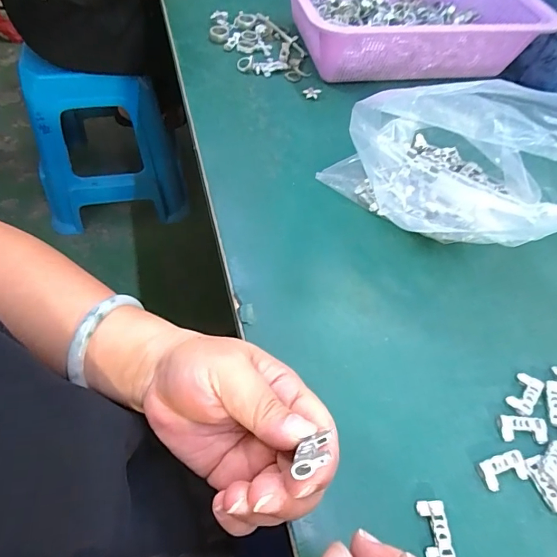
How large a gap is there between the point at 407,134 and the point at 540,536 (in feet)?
1.083

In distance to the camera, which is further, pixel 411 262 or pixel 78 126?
pixel 78 126

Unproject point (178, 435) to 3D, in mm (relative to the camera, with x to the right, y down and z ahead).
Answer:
(-56, 85, 230)

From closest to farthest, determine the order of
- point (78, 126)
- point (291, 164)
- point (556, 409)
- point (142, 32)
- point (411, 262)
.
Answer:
point (556, 409) → point (411, 262) → point (291, 164) → point (142, 32) → point (78, 126)

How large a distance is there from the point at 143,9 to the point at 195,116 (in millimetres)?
469

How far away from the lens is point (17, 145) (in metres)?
1.361

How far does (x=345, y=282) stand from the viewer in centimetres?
35.4

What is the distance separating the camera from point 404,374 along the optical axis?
31.6 centimetres

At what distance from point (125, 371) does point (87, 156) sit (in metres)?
1.337

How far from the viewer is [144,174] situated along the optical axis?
110.3cm

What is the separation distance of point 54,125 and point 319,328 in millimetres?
943

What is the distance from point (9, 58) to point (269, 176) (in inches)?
70.48

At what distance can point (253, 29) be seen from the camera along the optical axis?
551mm

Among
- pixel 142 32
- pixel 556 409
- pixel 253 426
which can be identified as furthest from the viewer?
pixel 142 32

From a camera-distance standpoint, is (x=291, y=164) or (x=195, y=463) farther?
(x=291, y=164)

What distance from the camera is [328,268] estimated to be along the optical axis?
0.360 m

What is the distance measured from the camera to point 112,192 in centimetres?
111.4

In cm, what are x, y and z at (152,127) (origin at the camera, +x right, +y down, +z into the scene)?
(-33.1, -39.6, 104.3)

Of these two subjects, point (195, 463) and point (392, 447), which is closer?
point (195, 463)

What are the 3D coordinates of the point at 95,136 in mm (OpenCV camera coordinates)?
(-617, -476, 1326)

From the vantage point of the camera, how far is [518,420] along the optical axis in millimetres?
305

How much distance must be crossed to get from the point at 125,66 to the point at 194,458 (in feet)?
3.011

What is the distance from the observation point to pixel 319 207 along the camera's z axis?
15.65 inches
